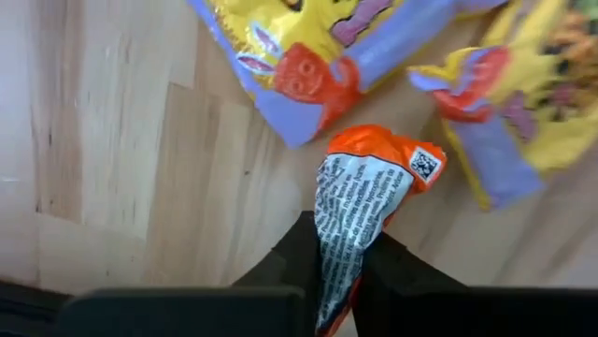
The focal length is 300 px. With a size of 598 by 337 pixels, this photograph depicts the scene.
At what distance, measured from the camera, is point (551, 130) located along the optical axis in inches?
3.91

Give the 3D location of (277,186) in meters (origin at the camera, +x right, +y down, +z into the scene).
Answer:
(-0.010, 0.006, 0.122)

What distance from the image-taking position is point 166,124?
0.359 ft

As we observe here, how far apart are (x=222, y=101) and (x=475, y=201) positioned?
0.361 ft

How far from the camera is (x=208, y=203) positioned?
0.125 metres

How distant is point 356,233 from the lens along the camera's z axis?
7.9cm

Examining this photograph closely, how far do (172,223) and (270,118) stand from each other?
66mm

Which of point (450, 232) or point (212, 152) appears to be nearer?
point (212, 152)

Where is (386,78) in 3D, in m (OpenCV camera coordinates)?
(0.027, -0.030, 0.096)

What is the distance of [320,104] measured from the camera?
3.85 inches

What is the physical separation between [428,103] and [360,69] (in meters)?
0.032

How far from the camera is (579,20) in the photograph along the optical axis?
0.278 ft

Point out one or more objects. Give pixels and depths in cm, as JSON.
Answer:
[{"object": "orange packet", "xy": [360, 211], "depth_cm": 8.0}]

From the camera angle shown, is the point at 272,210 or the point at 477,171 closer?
the point at 477,171

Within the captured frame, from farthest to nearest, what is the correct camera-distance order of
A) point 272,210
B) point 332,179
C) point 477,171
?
point 272,210, point 477,171, point 332,179

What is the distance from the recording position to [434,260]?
142mm

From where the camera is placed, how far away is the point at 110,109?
0.106 m

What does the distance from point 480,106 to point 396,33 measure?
0.111ft
